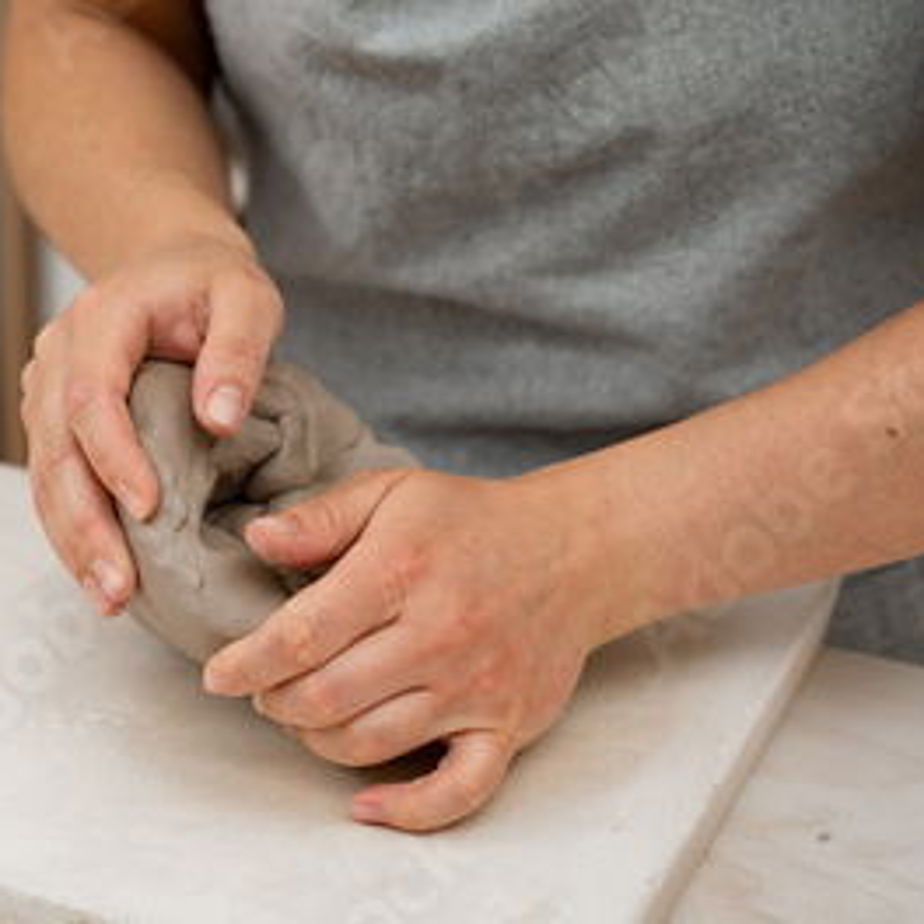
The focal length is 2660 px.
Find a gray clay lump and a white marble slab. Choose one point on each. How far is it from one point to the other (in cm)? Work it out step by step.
Gray clay lump: at (229, 498), depth ≈ 94.8 cm
White marble slab: at (264, 852), depth ≈ 84.7 cm
Gap across the image ≈ 11.6 cm
Depth gap = 94.8 − 84.7 = 10.1 cm
Total distance = √(gap across the image² + depth gap²) = √(11.6² + 10.1²) = 15.4 cm
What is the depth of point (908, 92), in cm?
97.8
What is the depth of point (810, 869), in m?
0.878
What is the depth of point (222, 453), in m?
0.918
